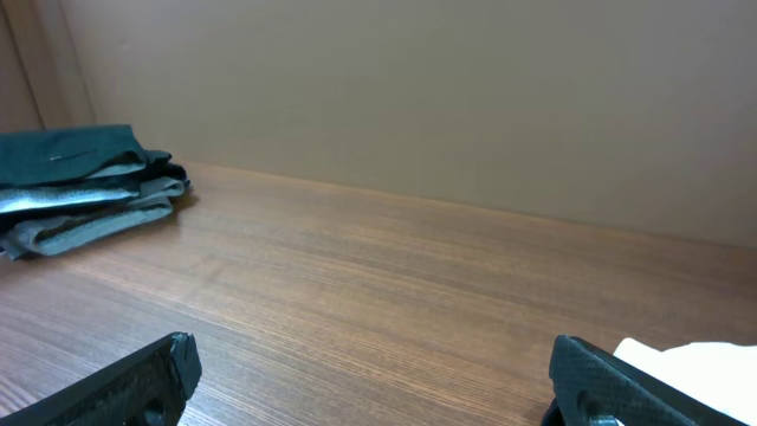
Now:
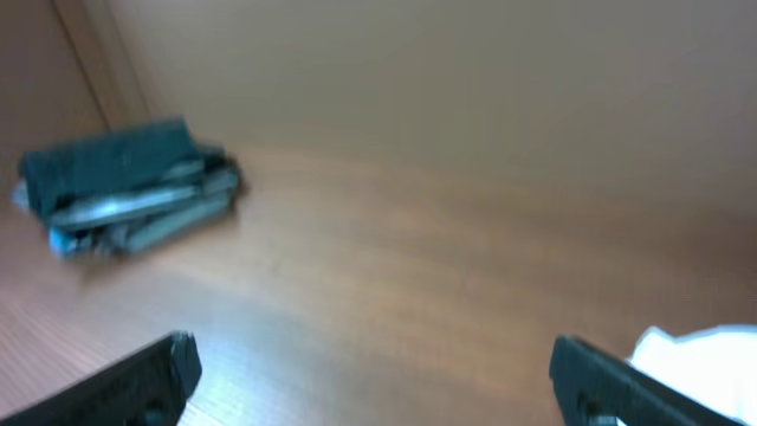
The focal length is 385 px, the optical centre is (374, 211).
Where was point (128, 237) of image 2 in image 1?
[39, 239]
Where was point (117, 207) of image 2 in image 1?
[34, 202]
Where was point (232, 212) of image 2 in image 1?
[173, 221]
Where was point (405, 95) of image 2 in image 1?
[368, 112]
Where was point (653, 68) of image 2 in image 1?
[606, 89]
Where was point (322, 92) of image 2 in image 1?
[283, 108]
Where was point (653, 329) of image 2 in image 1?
[629, 340]
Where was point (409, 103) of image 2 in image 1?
[372, 120]
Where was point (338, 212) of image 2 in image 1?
[291, 225]
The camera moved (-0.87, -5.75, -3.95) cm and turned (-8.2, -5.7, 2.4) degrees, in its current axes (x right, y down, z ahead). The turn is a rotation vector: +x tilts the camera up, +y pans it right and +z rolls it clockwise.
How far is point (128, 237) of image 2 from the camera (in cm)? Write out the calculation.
In image 1: (39, 239)
Lens distortion: small
Corrected for the turn = (39, 239) rotated by (8.2, 5.7, -2.4) degrees = (102, 196)
Disparity in y = 196 - 237 = -41 px
Pixels from centre = 196 - 211 = -15 px
Depth = (focal length * move down - pixels from centre * move ahead) / disparity = (385 * (-5.75) - (-15) * (-3.95)) / (-41) = (-2213.75 - 59.25) / (-41) = -2273 / (-41) = 55.4 cm
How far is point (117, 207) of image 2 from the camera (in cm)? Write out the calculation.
In image 1: (34, 202)
Lens distortion: small
Corrected for the turn = (34, 202) rotated by (8.2, 5.7, -2.4) degrees = (93, 162)
Disparity in y = 162 - 207 = -45 px
Pixels from centre = 162 - 211 = -49 px
Depth = (focal length * move down - pixels from centre * move ahead) / disparity = (385 * (-5.75) - (-49) * (-3.95)) / (-45) = (-2213.75 - 193.55) / (-45) = -2407.3 / (-45) = 53.5 cm
